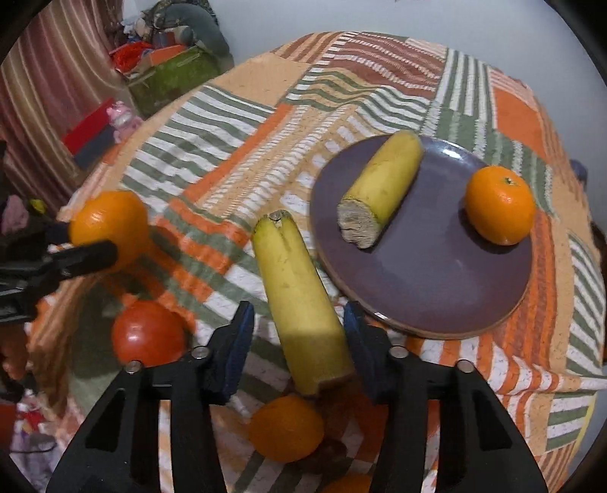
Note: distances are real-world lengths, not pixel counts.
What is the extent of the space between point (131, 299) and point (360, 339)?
0.176 meters

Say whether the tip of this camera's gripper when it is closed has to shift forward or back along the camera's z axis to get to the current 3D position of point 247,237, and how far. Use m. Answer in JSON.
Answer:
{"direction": "forward", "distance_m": 0.040}

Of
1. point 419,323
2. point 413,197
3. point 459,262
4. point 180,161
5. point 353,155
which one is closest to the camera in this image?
point 419,323

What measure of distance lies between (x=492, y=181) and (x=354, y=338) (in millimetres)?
149

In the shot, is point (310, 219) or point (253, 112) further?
point (253, 112)

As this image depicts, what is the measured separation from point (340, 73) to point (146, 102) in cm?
142.4

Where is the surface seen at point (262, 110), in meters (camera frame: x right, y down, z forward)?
(-0.046, -0.192, 0.275)

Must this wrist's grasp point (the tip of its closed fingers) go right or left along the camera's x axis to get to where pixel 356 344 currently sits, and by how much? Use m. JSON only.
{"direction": "right", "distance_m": 0.025}

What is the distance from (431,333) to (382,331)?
4.4cm

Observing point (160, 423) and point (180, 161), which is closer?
point (160, 423)

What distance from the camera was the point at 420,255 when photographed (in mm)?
148

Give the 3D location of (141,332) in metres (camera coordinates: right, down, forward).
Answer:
(-0.088, 0.046, 0.107)

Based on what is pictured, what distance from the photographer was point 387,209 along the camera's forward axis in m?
0.143

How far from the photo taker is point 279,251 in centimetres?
13.9

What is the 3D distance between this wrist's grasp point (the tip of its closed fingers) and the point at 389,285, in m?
0.060

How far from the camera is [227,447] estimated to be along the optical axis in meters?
0.093

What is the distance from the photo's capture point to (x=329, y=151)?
20.4cm

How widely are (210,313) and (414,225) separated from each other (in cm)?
15.7

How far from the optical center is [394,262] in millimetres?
149

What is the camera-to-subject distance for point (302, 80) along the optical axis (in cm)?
28.4

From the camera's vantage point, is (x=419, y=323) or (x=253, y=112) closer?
(x=419, y=323)

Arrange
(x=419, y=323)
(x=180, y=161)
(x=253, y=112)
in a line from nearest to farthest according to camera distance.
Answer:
(x=419, y=323)
(x=180, y=161)
(x=253, y=112)

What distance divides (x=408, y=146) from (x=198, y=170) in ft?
0.696

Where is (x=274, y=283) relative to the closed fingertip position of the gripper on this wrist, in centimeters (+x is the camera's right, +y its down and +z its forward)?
(-1.3, -1.8, 0.2)

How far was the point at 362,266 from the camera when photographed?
0.148m

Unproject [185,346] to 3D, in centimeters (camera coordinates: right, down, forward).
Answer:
(-7.1, 6.0, 12.9)

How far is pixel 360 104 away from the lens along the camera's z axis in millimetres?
230
